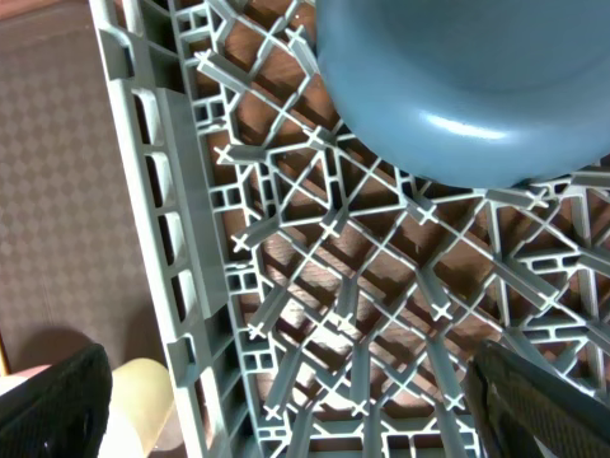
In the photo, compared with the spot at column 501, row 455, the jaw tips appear higher.
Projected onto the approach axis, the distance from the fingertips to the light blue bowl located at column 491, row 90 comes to 12.7 centimetres.
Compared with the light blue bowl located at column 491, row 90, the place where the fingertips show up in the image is lower.
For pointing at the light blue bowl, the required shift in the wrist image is up.
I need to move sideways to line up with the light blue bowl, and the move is 9.5 centimetres right.
